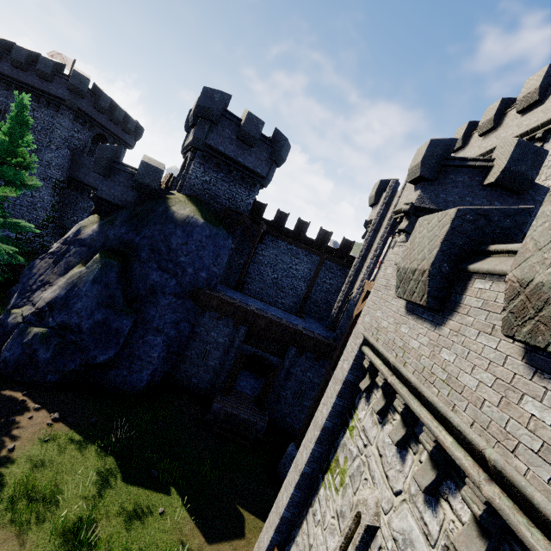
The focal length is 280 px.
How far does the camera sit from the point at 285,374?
15883mm

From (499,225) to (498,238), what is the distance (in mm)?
206

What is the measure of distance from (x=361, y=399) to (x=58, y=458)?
10.4m

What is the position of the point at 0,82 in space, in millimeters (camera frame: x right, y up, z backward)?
(-25835, 18153, -25875)

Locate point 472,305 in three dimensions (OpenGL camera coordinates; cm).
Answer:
(300, -45, -421)

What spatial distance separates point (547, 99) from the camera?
539 inches

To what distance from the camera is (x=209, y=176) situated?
19078mm

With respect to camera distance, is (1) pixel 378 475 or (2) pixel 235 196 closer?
(1) pixel 378 475

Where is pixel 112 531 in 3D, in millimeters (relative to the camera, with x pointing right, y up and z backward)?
(-4775, -7496, -8062)

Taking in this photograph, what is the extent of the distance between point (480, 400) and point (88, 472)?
469 inches

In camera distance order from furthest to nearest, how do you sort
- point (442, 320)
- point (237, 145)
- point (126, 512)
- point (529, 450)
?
1. point (237, 145)
2. point (126, 512)
3. point (442, 320)
4. point (529, 450)

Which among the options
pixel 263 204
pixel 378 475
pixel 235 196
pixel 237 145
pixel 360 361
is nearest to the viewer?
pixel 378 475

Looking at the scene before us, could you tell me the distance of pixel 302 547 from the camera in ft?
23.5

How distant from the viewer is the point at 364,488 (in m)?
5.67

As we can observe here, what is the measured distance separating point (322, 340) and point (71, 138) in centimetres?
3104

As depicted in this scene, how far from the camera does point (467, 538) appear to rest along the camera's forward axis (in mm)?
3238

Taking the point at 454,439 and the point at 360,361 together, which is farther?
the point at 360,361

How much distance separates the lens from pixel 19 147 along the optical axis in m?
14.9

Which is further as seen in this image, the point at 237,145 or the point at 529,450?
the point at 237,145

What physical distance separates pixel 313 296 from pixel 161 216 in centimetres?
1285

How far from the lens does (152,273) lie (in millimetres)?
15211

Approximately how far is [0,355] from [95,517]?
30.5 feet

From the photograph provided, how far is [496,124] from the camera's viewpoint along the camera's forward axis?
1697 centimetres
